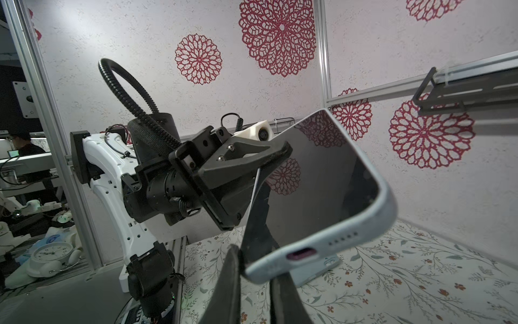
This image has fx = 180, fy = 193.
Query: The charging port, left or right of the fingertips, and how much (centimeters)? Use a full sentence.
Result: With respect to the gripper tips, the lateral displacement of the charging port is 2 centimetres to the right.
Query: Up or down, in the image from the gripper's camera, to point the fingers at the charging port? Use a full sentence.
Result: The gripper, to aim squarely at the charging port, must move in the image up.
Query: Tell me the sideways distance I'd have to cover to line up with the pale blue-grey phone case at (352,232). (in centimeters) Use a full sentence.
Result: I need to move sideways to line up with the pale blue-grey phone case, and the move is 3 centimetres to the right.
Query: vertical distance from gripper axis to the pale blue-grey phone case (tool frame) (centimeters)? Use a full sentence.
Result: From the hand camera's perspective, the pale blue-grey phone case is offset from the gripper centerline by 4 centimetres up.
